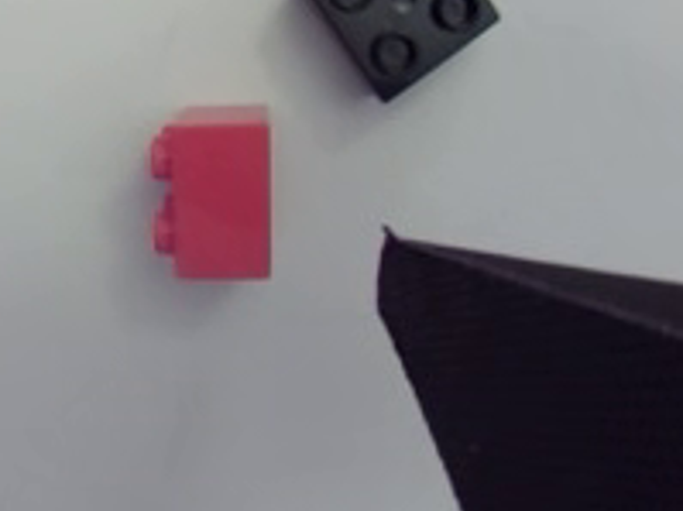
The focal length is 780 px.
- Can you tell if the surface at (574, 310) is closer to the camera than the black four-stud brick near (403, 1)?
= yes
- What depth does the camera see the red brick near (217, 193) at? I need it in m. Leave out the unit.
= 0.149
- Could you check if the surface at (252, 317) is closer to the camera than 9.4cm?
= no
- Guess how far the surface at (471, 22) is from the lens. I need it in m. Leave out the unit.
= 0.155
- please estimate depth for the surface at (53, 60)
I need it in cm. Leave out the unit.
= 16.7
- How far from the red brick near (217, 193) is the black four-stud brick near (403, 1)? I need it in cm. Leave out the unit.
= 5.5
